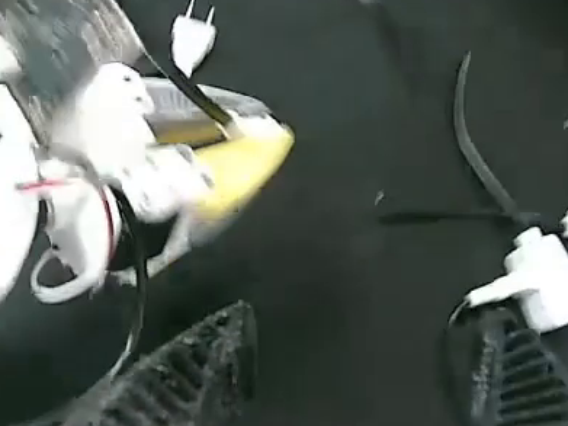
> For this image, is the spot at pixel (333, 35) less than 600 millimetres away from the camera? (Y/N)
Y
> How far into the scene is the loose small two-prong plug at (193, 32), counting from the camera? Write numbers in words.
four hundred seven millimetres
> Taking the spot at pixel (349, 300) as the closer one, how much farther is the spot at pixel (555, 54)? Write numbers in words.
eighty-four millimetres
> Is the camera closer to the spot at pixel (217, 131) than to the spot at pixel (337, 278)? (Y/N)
Y
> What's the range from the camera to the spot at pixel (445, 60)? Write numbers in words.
four hundred forty-two millimetres
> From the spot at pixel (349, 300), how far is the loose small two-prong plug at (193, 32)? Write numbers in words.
one hundred eighty-seven millimetres
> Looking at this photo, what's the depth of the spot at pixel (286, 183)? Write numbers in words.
three hundred ninety-two millimetres
